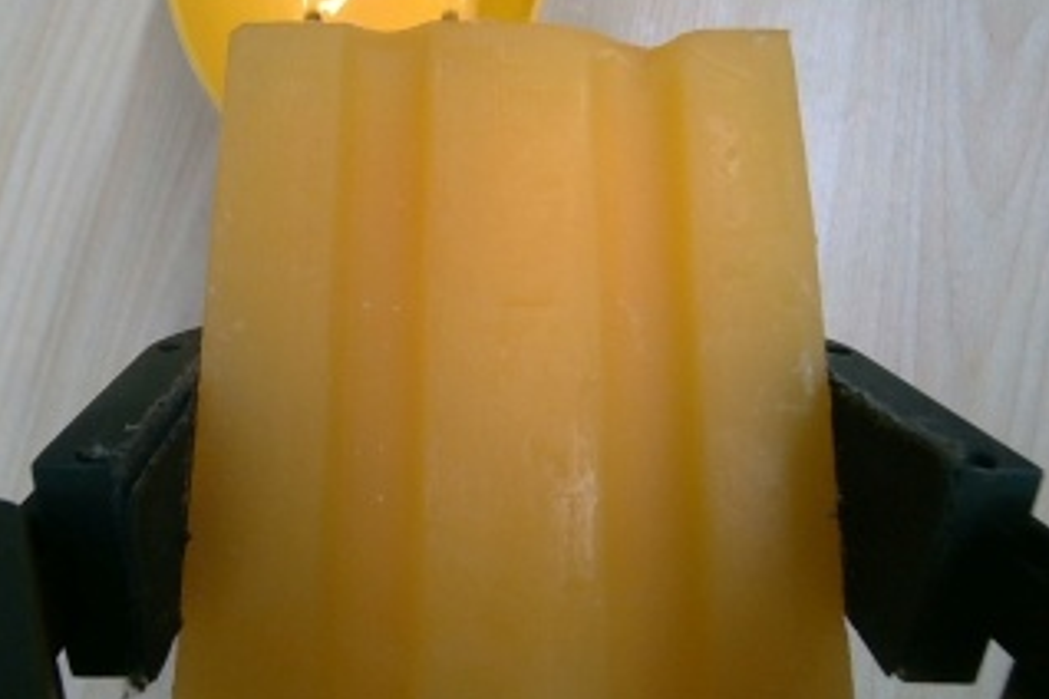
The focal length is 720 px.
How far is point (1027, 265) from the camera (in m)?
0.174
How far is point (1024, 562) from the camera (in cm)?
6.4
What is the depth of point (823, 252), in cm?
17.7
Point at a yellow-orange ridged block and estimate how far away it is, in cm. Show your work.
Position in the image: (512, 489)
Endpoints: (202, 370), (823, 370)
Size in the image = 823 - 202 = 621 px
Actual size ≈ 6.7 cm
Distance = focal length · actual size / size in the image = 720 · 6.7 / 621 = 7.8 cm
